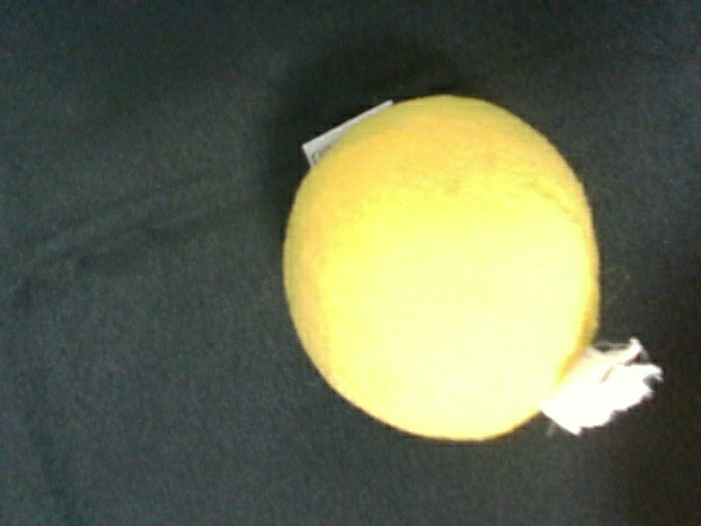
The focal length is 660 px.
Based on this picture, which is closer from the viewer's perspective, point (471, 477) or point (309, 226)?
point (309, 226)

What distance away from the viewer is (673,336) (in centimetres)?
17.2

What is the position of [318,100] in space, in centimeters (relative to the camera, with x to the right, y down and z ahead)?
(-0.9, -4.4, 17.7)

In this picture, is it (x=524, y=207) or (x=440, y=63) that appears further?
(x=440, y=63)

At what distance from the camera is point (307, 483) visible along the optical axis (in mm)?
174

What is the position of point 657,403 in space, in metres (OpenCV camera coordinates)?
(0.078, 0.036, 0.171)

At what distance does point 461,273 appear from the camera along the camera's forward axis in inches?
4.36

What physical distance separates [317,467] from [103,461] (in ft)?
0.184

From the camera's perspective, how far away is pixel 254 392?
0.576ft

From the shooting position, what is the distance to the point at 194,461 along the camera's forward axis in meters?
0.176

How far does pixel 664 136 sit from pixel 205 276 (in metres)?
0.125

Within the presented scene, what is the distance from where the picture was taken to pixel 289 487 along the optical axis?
0.573 ft

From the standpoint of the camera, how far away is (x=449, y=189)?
0.376 feet

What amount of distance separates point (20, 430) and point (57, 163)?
0.071 meters

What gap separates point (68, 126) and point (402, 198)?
0.109 m

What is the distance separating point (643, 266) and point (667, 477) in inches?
2.12

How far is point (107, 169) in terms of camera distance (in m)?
0.178

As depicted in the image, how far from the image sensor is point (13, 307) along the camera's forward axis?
0.585 ft

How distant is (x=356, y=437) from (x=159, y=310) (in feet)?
0.203

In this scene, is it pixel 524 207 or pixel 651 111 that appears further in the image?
pixel 651 111

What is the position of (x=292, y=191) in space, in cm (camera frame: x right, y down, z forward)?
(-1.6, -1.9, 17.7)
